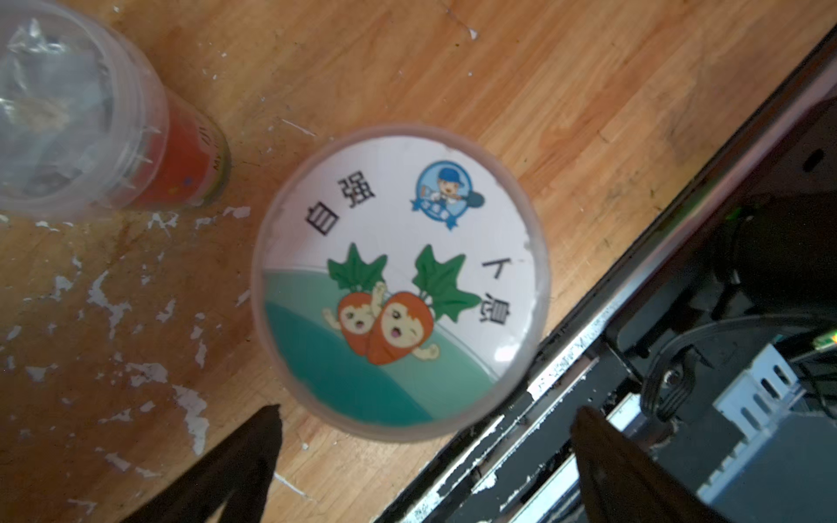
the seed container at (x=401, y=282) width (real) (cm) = 8
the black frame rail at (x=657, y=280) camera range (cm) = 17
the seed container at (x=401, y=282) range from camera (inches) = 3
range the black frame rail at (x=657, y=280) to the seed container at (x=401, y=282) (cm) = 17
